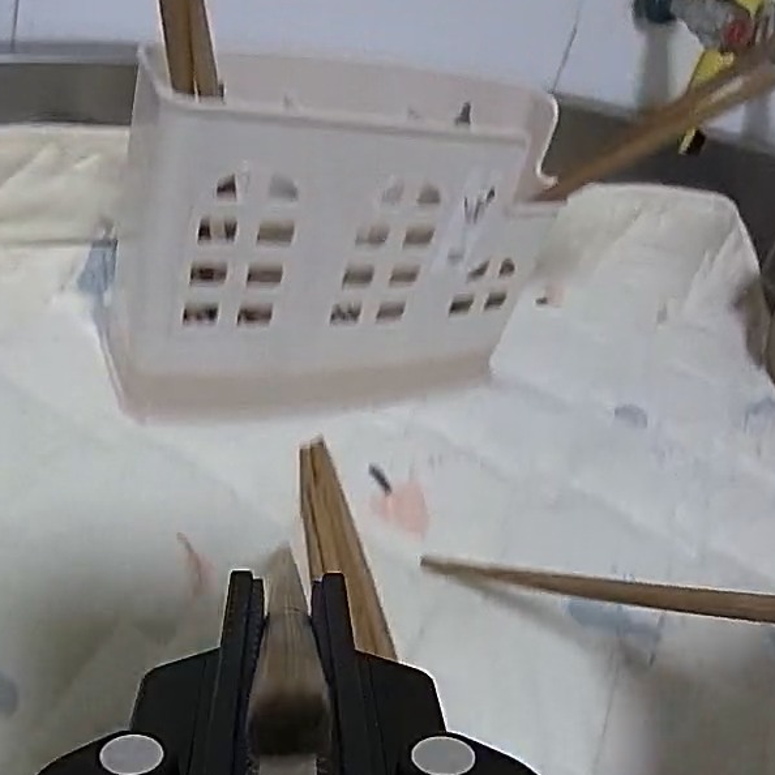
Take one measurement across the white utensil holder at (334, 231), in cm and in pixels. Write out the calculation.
Physical size ≈ 15.1 cm
Opposite edges: (322, 403), (344, 62)
Apparent size = sqrt((344 - 322)^2 + (403 - 62)^2) = 342 px
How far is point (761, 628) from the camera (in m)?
0.316
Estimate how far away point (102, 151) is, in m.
0.363
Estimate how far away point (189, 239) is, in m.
0.288
